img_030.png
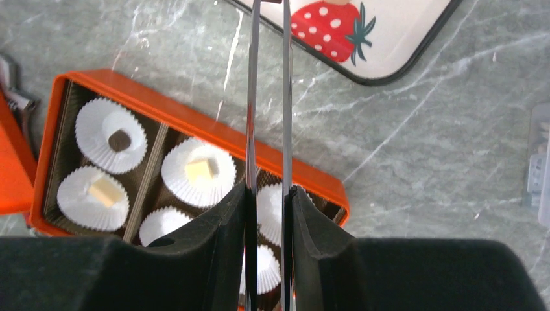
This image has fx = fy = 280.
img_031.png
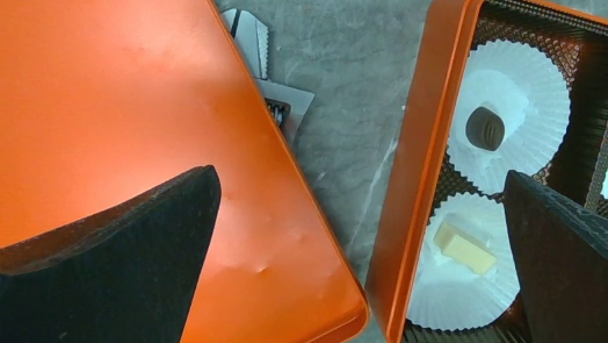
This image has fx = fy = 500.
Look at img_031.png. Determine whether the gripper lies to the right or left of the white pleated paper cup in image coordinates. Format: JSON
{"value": "left"}

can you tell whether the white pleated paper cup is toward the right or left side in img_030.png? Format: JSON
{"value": "left"}

